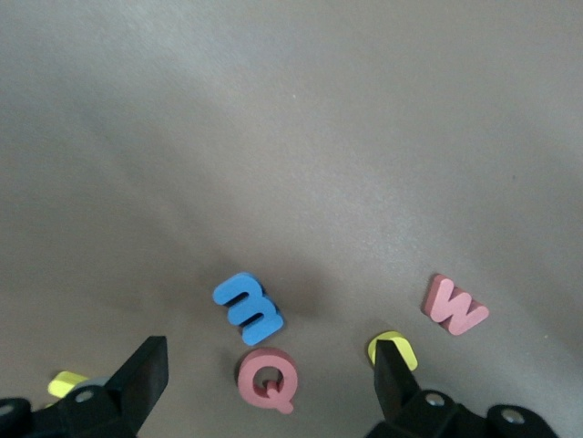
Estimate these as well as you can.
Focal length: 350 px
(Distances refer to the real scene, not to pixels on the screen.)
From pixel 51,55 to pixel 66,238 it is 8.8 cm.
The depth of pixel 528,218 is 19.8 cm.
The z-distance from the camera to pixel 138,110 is 17.3 cm.
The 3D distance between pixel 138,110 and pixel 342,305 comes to 14.6 cm.
